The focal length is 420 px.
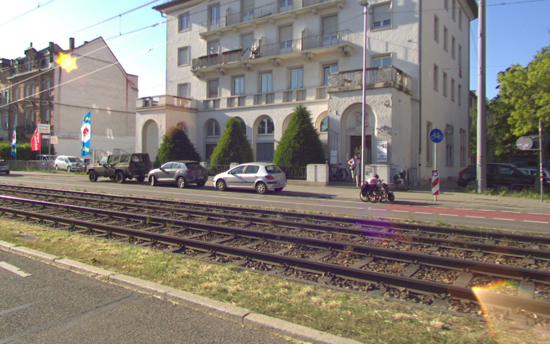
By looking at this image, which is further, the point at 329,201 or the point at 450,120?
the point at 450,120

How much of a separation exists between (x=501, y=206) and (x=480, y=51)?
354 inches

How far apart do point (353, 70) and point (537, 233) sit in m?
17.7

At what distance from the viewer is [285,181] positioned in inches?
860

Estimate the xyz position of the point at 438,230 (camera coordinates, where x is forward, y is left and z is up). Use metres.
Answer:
(9.39, -3.38, -1.17)

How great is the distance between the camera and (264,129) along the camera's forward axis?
3395 centimetres

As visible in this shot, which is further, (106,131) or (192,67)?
(106,131)

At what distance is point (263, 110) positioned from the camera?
33553 millimetres

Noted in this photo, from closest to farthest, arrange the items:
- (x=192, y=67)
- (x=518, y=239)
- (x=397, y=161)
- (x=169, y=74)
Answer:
(x=518, y=239), (x=397, y=161), (x=192, y=67), (x=169, y=74)

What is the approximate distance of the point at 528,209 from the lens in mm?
16628

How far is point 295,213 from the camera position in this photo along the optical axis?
1192 cm

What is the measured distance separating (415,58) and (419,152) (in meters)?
5.79

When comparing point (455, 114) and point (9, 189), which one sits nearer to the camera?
point (9, 189)

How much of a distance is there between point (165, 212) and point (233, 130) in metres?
18.6

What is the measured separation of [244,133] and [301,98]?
5408 millimetres

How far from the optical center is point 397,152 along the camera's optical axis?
25504mm

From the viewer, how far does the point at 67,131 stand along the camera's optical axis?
171ft

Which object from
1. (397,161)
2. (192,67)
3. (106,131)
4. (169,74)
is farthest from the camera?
(106,131)

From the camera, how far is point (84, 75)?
53.9 m

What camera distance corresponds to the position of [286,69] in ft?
107

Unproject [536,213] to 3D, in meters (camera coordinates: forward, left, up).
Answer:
(15.29, -8.57, -1.29)

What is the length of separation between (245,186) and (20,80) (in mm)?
48675

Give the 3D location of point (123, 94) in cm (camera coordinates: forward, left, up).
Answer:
(5966, 2261, 1127)
